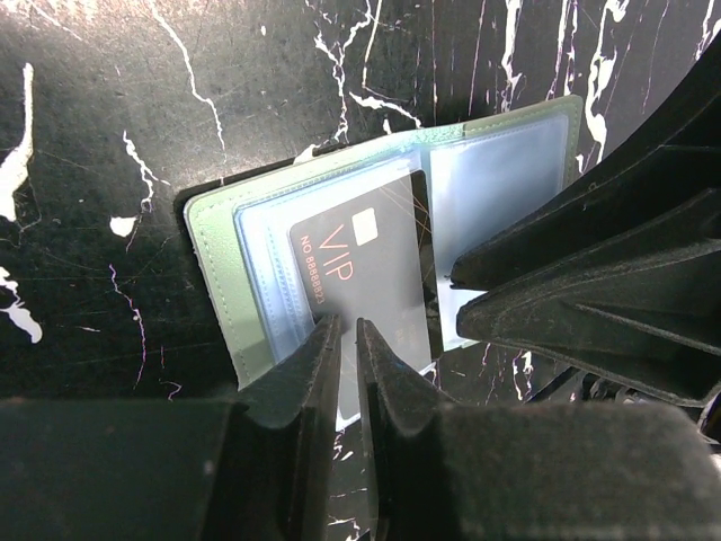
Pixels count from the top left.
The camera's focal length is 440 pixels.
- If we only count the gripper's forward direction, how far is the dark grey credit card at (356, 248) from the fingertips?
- 0.9 inches in the pointing direction.
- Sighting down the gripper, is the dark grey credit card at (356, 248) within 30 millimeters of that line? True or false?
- True.
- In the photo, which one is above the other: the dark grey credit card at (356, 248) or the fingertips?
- The dark grey credit card at (356, 248) appears above the fingertips in the photo.
